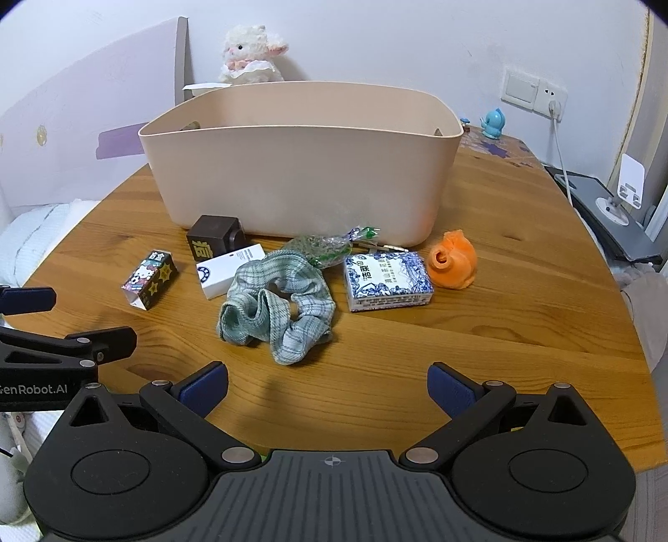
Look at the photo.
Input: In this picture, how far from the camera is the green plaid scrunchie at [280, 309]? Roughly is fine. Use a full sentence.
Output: The distance from the camera to the green plaid scrunchie at [280, 309] is 19 centimeters.
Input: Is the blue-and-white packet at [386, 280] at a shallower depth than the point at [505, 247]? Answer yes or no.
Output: yes
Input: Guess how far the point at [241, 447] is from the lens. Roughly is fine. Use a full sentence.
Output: The depth of the point at [241, 447] is 6 centimeters.
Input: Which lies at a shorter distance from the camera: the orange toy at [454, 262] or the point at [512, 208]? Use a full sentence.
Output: Of the orange toy at [454, 262] and the point at [512, 208], the one in front from the camera's view is the orange toy at [454, 262].
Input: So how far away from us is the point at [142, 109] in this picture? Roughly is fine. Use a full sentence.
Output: The point at [142, 109] is at a depth of 62 centimeters.
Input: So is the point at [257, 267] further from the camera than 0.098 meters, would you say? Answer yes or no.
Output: yes
